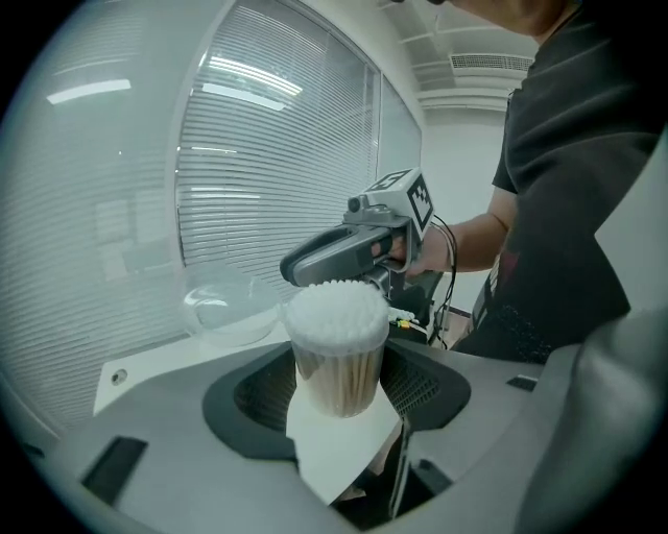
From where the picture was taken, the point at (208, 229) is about 16 inches away.
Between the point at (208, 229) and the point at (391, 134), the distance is 56 inches.
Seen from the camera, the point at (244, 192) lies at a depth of 18 inches.
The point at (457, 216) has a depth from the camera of 61 inches.
